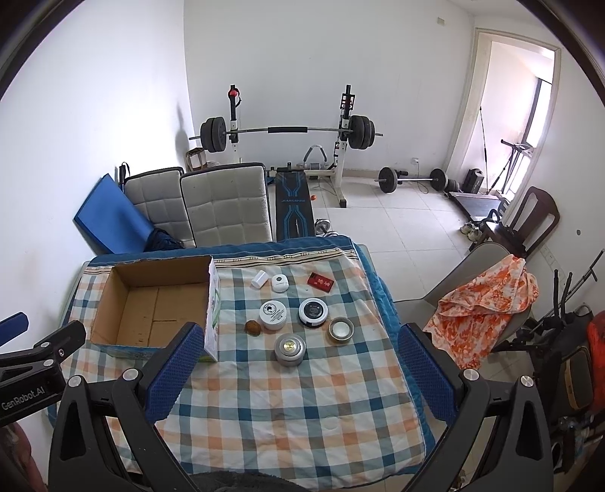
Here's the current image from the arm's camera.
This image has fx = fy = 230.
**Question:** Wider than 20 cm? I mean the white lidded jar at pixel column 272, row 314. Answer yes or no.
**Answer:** no

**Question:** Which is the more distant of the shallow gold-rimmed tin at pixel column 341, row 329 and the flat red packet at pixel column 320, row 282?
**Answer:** flat red packet

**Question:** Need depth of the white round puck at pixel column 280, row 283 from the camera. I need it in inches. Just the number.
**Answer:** 25.1

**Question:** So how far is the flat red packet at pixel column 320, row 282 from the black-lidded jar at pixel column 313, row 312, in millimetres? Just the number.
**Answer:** 105

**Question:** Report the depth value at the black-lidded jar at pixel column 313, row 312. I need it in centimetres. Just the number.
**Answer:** 57.4

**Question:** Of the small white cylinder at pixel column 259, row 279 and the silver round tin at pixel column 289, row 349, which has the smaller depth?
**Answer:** silver round tin

